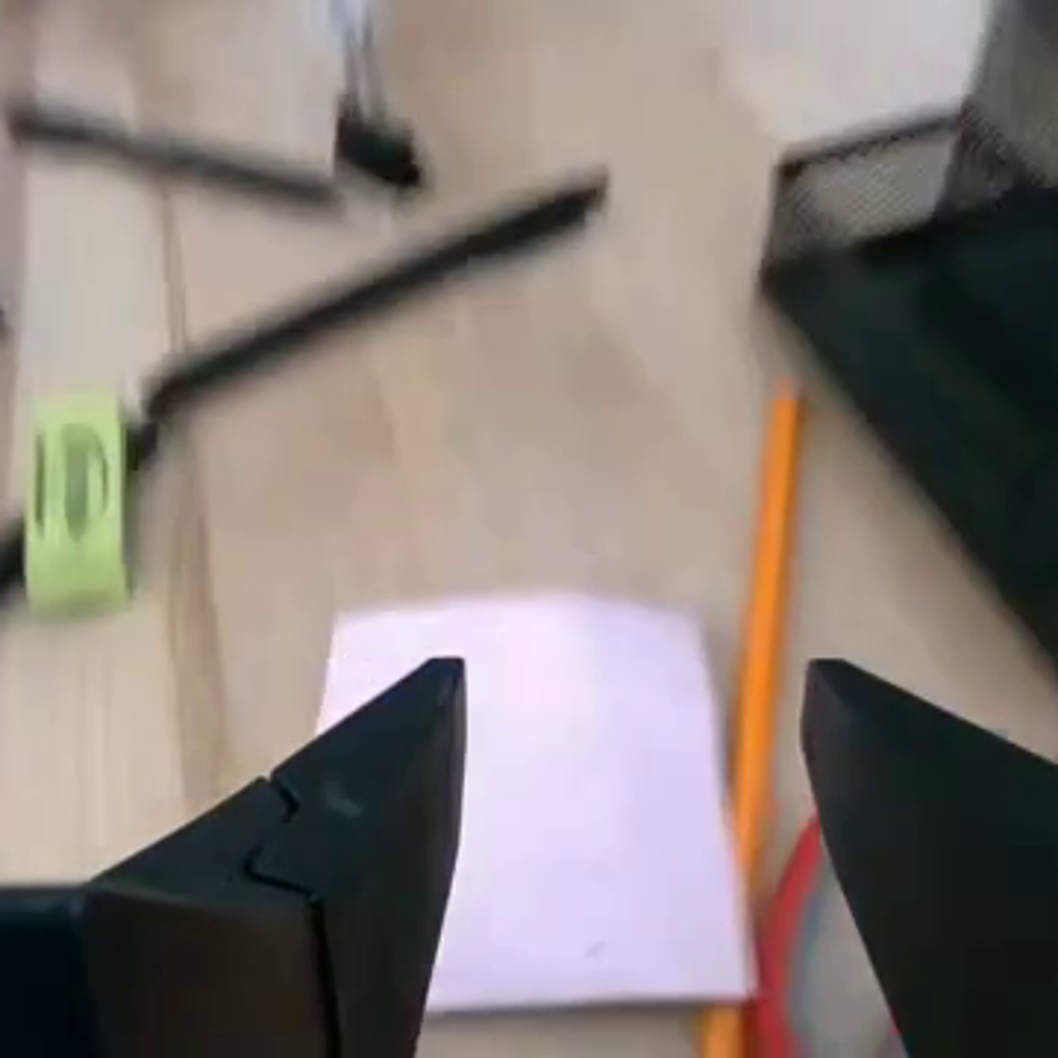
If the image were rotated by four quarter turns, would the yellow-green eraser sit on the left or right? Left
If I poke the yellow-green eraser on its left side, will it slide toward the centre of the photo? Yes
